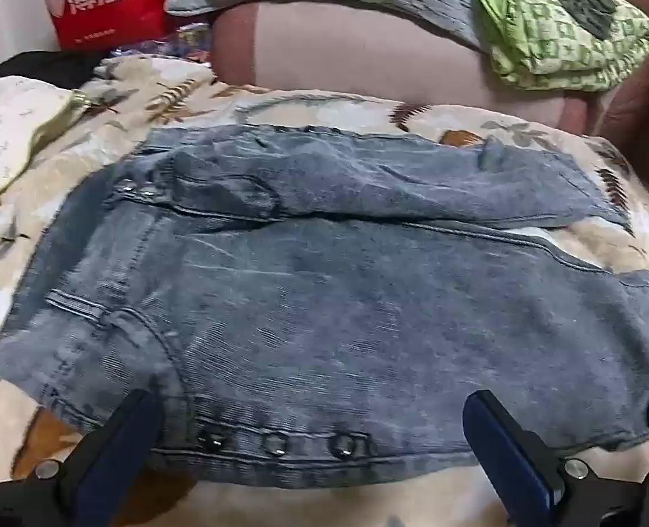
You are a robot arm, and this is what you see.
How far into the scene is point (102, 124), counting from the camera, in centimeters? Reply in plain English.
Point (102, 124) is at a depth of 33.7 centimeters.
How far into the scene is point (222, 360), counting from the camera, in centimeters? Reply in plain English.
Point (222, 360) is at a depth of 18.9 centimeters.
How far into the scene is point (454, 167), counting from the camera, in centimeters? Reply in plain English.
Point (454, 167) is at a depth of 38.6 centimeters.
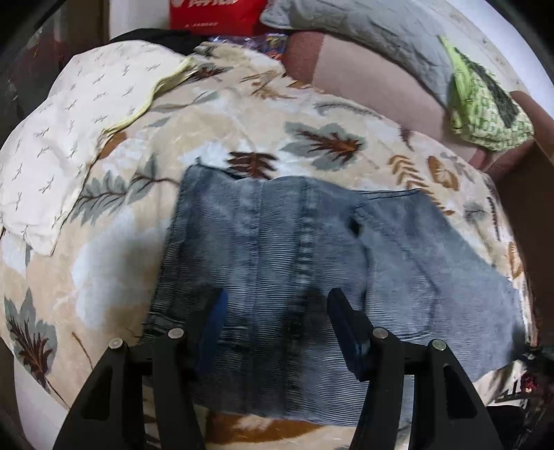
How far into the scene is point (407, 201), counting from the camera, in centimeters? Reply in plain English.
Point (407, 201) is at a depth of 22.5 centimeters.
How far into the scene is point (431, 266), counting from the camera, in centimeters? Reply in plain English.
Point (431, 266) is at a depth of 20.3 centimeters.
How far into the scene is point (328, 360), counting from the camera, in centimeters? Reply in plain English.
Point (328, 360) is at a depth of 11.5 centimeters.
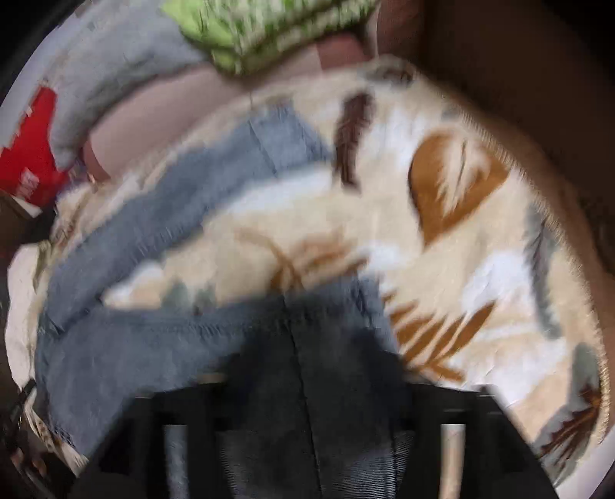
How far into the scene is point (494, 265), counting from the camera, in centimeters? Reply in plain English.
Point (494, 265) is at a depth of 13.9 centimeters.
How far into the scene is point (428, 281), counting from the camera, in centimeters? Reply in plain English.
Point (428, 281) is at a depth of 15.3 centimeters.
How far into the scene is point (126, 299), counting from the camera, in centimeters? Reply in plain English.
Point (126, 299) is at a depth of 21.1 centimeters.
